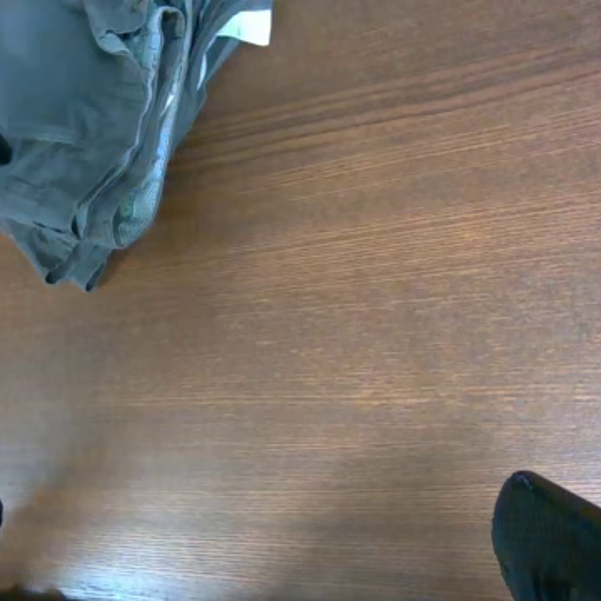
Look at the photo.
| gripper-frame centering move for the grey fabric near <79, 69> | 14 centimeters left, 6 centimeters up. |
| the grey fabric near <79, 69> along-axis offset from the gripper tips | 41 centimeters. |
